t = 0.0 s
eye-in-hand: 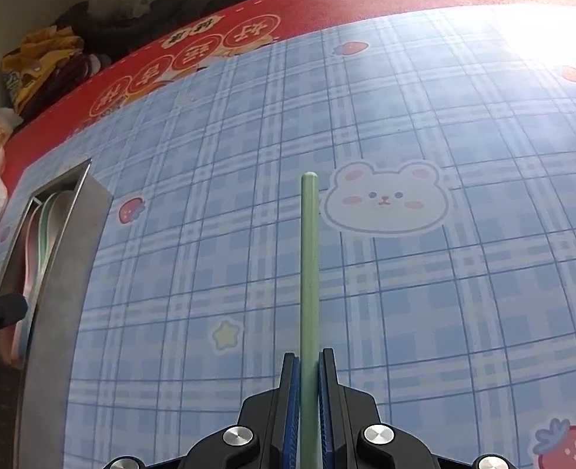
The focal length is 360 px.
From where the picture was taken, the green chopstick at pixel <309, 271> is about 5.6 inches away.
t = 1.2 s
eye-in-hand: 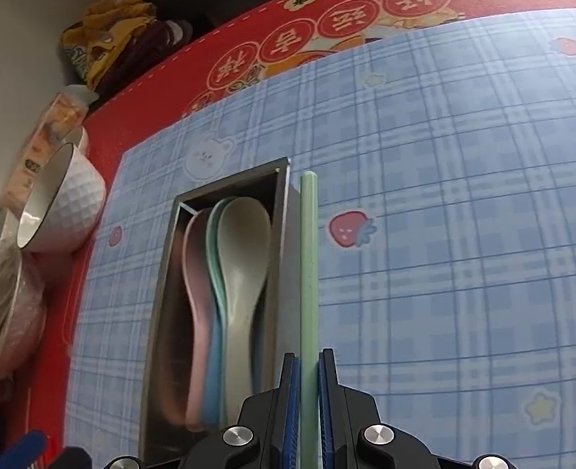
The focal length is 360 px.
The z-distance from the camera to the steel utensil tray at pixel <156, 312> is 8.4 inches.
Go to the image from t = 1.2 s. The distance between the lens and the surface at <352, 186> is 9.0 inches.
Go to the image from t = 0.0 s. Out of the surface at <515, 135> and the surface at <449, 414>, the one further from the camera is the surface at <515, 135>.
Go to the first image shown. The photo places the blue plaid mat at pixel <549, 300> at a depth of 5.0 inches.
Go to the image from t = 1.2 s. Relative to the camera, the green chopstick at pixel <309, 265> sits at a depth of 5.5 inches.
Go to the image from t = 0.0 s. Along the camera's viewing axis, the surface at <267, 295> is 7.0 inches out.
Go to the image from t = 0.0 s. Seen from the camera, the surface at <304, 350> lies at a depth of 4.8 inches.
